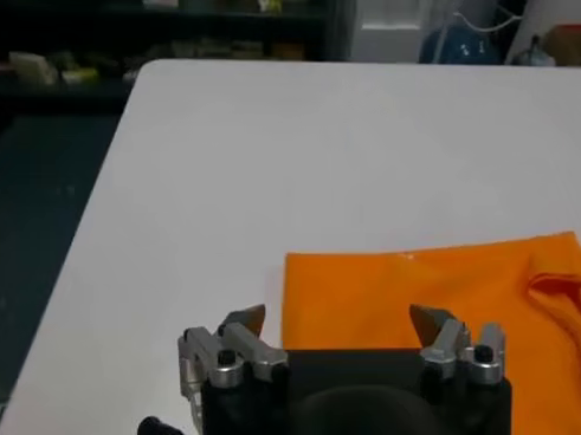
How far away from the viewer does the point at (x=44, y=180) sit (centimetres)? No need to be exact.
155 centimetres
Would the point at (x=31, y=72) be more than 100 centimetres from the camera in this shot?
yes
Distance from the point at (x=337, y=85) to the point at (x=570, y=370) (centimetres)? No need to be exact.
41 centimetres
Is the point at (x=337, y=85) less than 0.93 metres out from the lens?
yes
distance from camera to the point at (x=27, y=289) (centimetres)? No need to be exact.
125 centimetres
